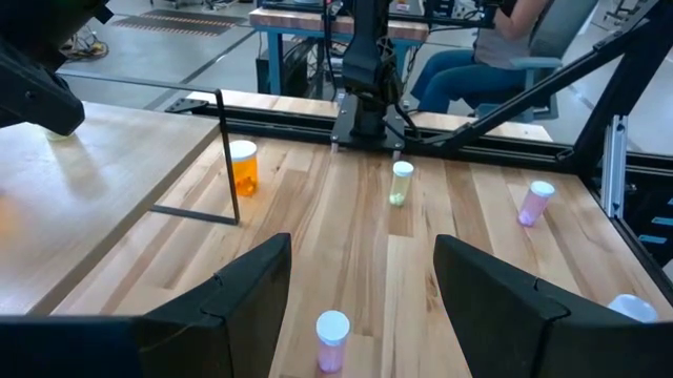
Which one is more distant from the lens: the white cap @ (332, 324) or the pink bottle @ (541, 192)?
pink bottle
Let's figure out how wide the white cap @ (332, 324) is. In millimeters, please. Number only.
25
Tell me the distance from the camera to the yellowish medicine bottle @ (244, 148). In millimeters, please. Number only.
461
